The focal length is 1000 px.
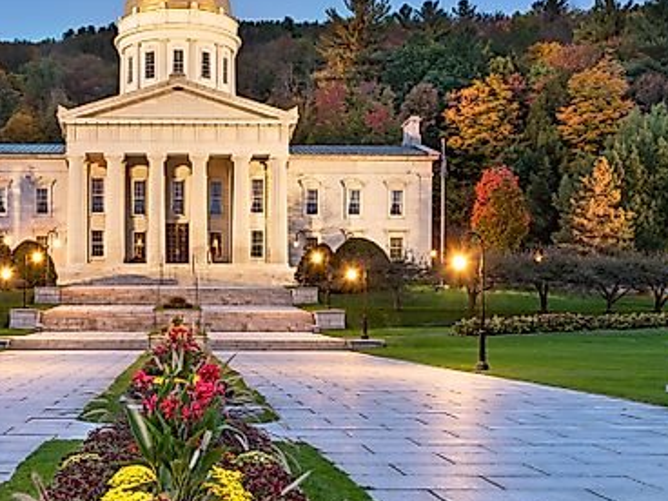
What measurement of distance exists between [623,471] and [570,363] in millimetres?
16739

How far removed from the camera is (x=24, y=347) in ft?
104

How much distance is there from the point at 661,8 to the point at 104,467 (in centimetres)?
7850

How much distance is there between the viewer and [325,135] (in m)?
82.0

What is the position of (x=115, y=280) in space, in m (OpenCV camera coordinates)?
(-11.88, 1.57, 53.86)

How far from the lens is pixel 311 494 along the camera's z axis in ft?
26.5

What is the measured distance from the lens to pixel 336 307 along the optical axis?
4832 cm

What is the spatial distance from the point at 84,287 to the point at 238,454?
4282 centimetres

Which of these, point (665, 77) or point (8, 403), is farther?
point (665, 77)

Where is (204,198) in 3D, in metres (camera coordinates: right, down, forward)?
(-7.82, -3.12, 60.52)

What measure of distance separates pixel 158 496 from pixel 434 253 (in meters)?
66.3

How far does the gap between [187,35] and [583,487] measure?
203 feet

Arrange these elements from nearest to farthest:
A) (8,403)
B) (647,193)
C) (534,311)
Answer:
(8,403) → (534,311) → (647,193)

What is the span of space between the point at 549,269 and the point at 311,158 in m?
26.4

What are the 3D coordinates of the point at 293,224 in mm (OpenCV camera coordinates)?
(-2872, -1780, 69844)

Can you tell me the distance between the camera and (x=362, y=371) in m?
24.2

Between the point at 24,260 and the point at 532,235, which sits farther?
the point at 532,235

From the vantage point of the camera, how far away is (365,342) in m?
34.0

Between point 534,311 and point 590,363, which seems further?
point 534,311

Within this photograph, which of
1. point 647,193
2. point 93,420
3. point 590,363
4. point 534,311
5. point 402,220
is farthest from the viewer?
point 402,220

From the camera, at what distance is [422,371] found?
2424 centimetres

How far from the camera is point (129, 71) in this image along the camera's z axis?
68.9m

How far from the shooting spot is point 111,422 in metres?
10.9
